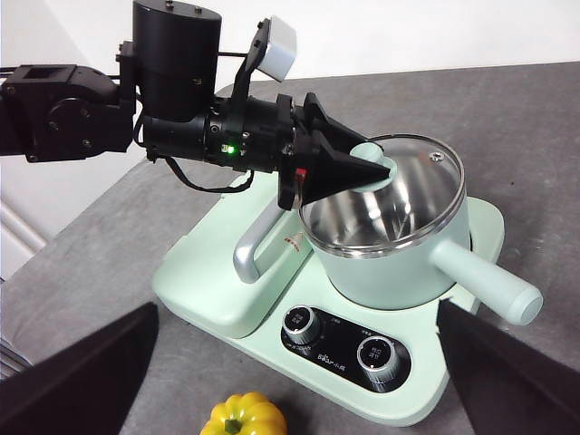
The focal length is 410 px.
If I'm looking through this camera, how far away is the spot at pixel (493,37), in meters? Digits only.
0.689

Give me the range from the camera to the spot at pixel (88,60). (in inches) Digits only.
53.6

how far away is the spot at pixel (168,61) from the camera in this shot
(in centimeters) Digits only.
28.1

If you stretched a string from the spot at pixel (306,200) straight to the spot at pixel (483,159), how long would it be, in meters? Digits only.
0.325

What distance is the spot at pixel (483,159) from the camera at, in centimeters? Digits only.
56.6

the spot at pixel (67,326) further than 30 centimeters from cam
yes

